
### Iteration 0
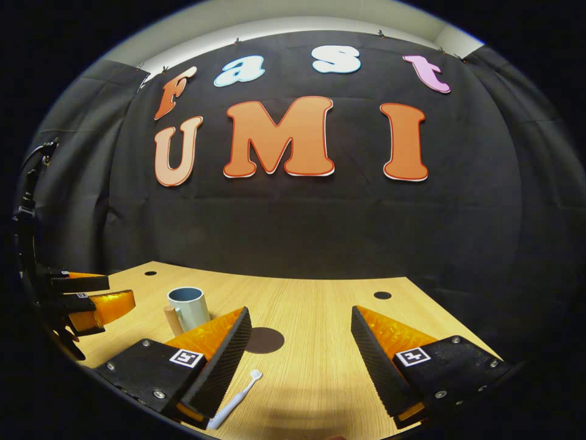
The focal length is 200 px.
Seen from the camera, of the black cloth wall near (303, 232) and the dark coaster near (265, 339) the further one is the black cloth wall.
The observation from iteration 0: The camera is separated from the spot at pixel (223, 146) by 61.3 centimeters.

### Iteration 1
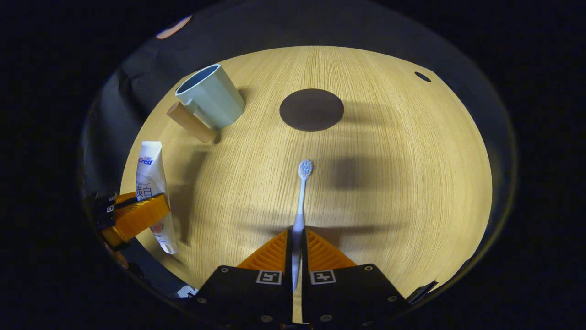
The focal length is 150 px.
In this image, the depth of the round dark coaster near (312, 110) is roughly 18.5 centimeters.
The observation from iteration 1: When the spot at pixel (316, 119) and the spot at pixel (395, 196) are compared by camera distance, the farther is the spot at pixel (316, 119).

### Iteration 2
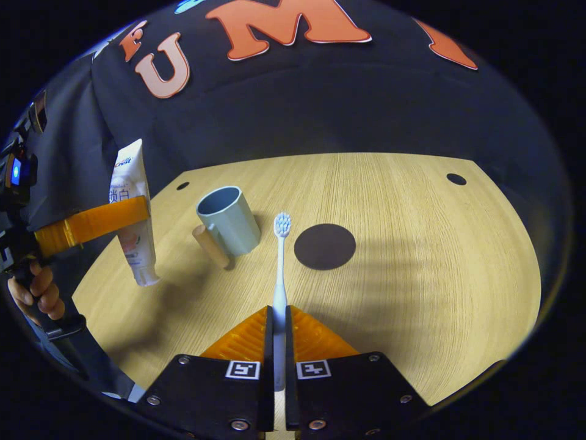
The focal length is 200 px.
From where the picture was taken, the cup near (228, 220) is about 24.7 centimeters away.
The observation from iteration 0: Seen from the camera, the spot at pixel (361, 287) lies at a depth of 53.3 centimeters.
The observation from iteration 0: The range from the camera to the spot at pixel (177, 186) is 67.8 centimeters.
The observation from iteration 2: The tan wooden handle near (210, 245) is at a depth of 21.7 centimeters.
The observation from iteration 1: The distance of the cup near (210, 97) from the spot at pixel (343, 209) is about 21.1 centimeters.
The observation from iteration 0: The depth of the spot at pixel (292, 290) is 53.7 centimeters.
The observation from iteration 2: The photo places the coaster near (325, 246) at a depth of 27.5 centimeters.
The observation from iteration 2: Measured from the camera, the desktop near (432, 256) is 21.7 centimeters away.
